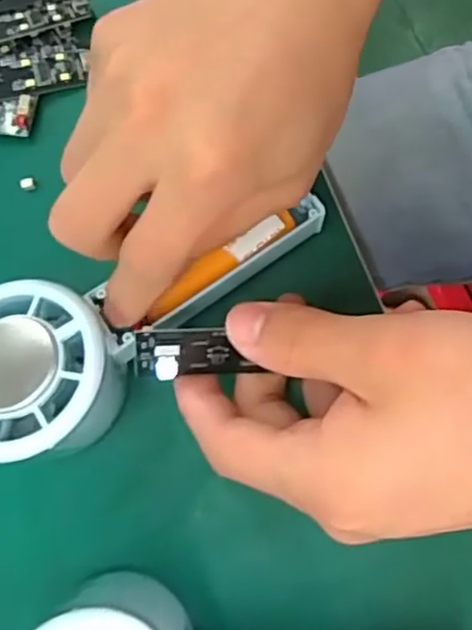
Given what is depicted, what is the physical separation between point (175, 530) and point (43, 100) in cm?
19.8

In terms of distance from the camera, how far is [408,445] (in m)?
0.194

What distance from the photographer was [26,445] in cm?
23.2

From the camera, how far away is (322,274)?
0.284 metres

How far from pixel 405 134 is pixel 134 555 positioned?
29.6 centimetres

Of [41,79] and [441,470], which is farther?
[41,79]

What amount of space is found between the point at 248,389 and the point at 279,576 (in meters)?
0.071

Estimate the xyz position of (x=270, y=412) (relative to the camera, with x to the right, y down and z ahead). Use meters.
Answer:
(0.014, 0.031, 0.248)

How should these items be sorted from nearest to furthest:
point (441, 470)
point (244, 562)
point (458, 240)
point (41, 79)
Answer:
point (441, 470)
point (244, 562)
point (41, 79)
point (458, 240)

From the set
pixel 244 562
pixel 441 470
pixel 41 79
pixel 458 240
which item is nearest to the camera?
pixel 441 470

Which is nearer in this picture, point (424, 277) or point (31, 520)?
point (31, 520)

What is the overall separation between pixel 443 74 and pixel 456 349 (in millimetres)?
304

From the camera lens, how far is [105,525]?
281mm

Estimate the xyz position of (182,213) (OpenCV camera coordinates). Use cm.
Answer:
(-1.6, -3.3, 20.1)

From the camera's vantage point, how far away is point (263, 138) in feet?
0.641

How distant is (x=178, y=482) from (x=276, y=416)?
2.28 inches

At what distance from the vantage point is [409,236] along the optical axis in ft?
1.478

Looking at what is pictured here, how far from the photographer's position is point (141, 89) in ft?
0.641

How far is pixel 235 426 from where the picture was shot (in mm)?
231

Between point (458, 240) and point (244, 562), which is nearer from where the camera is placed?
point (244, 562)

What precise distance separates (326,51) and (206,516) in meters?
0.184

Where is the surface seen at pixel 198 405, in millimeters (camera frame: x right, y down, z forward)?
(-12, 28, 245)

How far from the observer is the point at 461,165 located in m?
0.416
